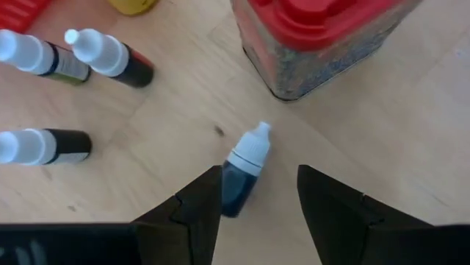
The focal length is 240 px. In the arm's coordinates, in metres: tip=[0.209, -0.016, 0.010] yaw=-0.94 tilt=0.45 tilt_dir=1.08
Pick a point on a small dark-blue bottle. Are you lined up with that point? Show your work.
Small dark-blue bottle: pixel (242, 175)
Going straight down, the gripper lands at: (262, 172)
Gap right in the picture ≈ -0.009 m
Gap up in the picture ≈ -0.001 m
Picture right, in the arm's axes = (cos(yaw), sin(yaw)) = (cos(-0.94), sin(-0.94)) = (0.590, -0.808)
Picture up, in the arm's axes = (-sin(yaw), cos(yaw)) = (0.808, 0.590)
Move = gap right · picture right + gap up · picture up = -0.009 · (0.590, -0.808) + (-0.001) · (0.808, 0.590) = (-0.006, 0.007) m
Target = tip + move = (0.209, -0.016) + (-0.006, 0.007) = (0.203, -0.009) m
Length of the move = √((-0.006)² + 0.007²) = 0.009 m
Lined up (within 0.02 m)? 0.009 < 0.02, so yes
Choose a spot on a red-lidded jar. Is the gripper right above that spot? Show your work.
Red-lidded jar: pixel (324, 44)
Going straight down, the gripper lands at: (262, 172)
Gap right in the picture ≈ 0.021 m
Gap up in the picture ≈ 0.038 m
Picture right, in the arm's axes = (cos(yaw), sin(yaw)) = (cos(-0.94), sin(-0.94)) = (0.590, -0.808)
Picture up, in the arm's axes = (-sin(yaw), cos(yaw)) = (0.808, 0.590)
Move = gap right · picture right + gap up · picture up = 0.021 · (0.590, -0.808) + 0.038 · (0.808, 0.590) = (0.043, 0.005) m
Target = tip + move = (0.209, -0.016) + (0.043, 0.005) = (0.252, -0.011) m
Length of the move = √(0.043² + 0.005²) = 0.043 m
Lined up (within 0.02 m)? 0.043 ≥ 0.02, so no
